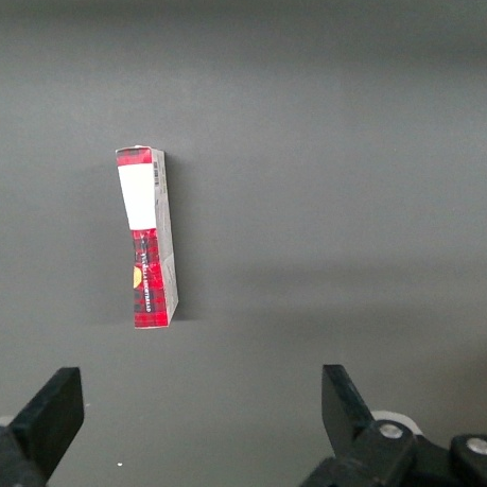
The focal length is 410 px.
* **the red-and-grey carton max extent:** 21.1 cm
